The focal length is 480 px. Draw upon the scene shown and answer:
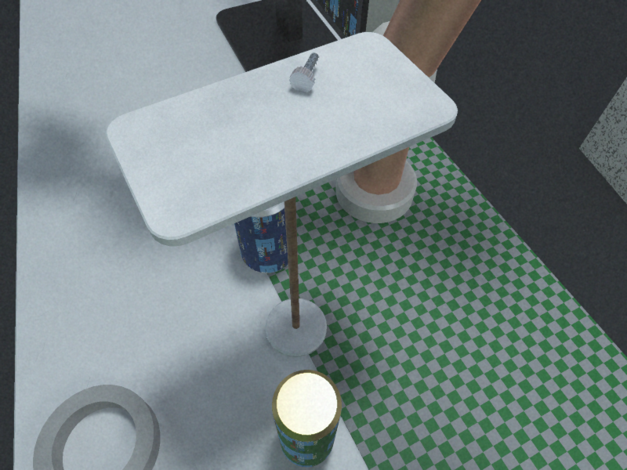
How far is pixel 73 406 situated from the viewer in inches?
18.26

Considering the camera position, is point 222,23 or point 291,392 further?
point 222,23

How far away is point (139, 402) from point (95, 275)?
17.9 cm

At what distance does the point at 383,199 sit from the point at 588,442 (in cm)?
33.0

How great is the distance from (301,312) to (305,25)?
21.28 inches

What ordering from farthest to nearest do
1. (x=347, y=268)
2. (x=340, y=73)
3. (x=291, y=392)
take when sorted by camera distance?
(x=347, y=268)
(x=291, y=392)
(x=340, y=73)

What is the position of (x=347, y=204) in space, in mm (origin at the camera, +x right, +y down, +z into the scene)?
(43, -39, 602)

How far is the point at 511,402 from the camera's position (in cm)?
49.1

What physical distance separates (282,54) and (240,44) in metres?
0.076

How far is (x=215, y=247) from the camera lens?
594 millimetres

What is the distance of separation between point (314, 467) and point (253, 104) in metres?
0.349

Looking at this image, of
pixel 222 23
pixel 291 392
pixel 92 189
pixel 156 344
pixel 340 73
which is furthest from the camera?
pixel 222 23

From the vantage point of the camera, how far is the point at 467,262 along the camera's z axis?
1.908ft

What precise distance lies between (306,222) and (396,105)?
13.43 inches

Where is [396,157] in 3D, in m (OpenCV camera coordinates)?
(0.093, -0.088, 0.540)

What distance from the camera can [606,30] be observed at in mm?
2265

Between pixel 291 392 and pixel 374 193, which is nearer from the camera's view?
pixel 291 392

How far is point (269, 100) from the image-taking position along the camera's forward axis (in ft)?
0.927

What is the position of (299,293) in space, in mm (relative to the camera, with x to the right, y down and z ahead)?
(-16, 68, 557)

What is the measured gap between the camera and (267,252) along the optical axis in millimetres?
528

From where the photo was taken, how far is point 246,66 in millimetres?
770

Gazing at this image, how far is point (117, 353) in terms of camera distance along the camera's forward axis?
0.518 meters

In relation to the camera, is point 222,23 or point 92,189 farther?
point 222,23
